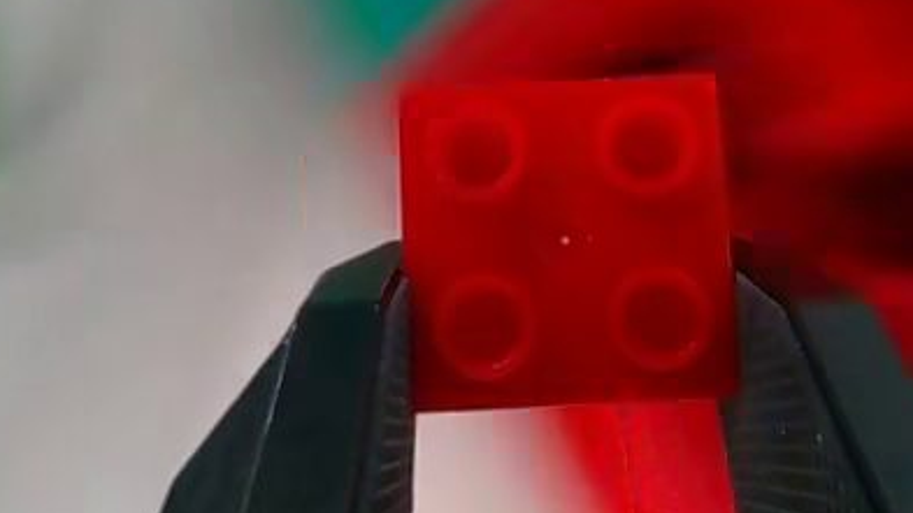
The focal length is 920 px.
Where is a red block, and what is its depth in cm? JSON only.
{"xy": [563, 205], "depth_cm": 8.7}
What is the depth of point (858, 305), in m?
0.07
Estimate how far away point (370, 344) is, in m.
0.07
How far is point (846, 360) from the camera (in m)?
0.07
